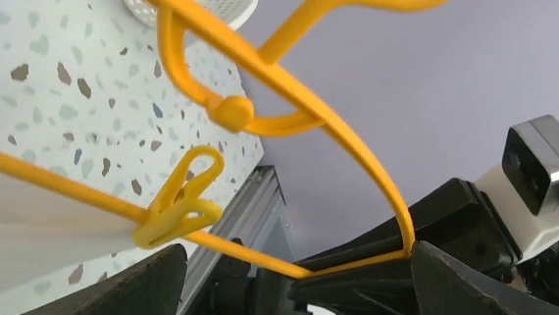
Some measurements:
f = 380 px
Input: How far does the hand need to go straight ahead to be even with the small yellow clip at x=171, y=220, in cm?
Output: 1.5 cm.
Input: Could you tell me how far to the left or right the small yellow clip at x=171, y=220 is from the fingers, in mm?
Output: Left 54 mm.
